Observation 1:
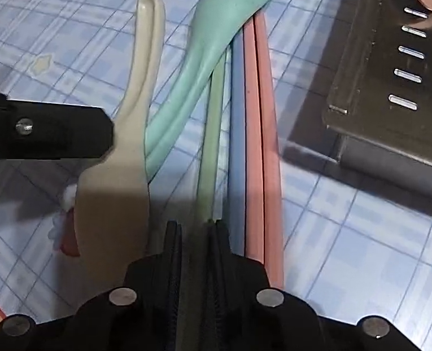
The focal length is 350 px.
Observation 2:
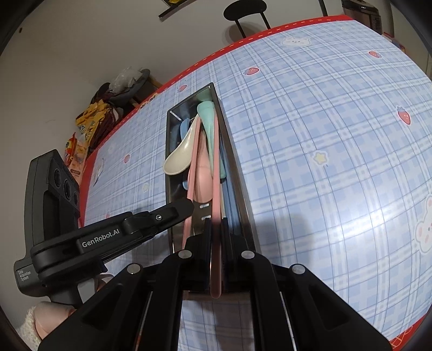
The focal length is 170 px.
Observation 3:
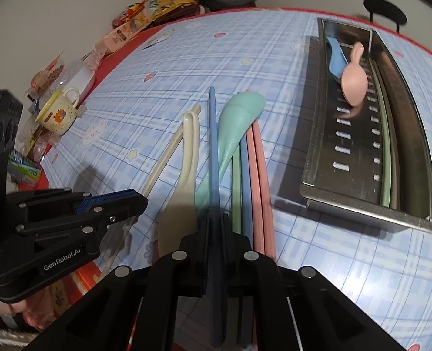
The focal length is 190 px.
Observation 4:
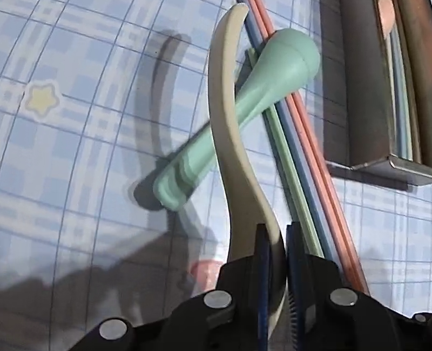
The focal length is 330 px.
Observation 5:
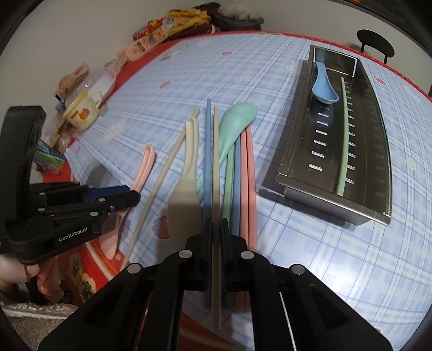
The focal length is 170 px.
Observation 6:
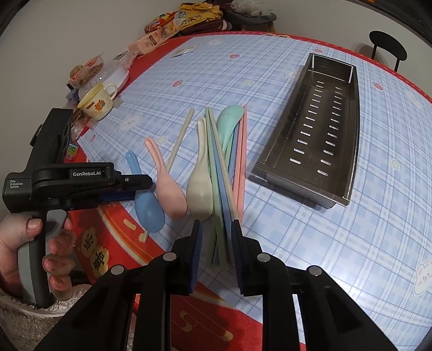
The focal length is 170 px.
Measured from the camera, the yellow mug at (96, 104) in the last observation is 36 centimetres away.
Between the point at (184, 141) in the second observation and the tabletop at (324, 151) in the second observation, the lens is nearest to the tabletop at (324, 151) in the second observation.
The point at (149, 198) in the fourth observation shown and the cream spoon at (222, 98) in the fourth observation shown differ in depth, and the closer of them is the cream spoon at (222, 98) in the fourth observation shown.
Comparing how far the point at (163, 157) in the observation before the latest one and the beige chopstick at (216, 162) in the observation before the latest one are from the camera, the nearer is the beige chopstick at (216, 162) in the observation before the latest one.
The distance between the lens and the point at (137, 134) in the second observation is 40 centimetres.
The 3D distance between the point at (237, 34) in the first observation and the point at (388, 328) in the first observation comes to 14 centimetres.
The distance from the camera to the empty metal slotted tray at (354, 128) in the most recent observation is 15 centimetres.
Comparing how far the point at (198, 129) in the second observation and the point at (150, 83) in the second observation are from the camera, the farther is the point at (150, 83) in the second observation.
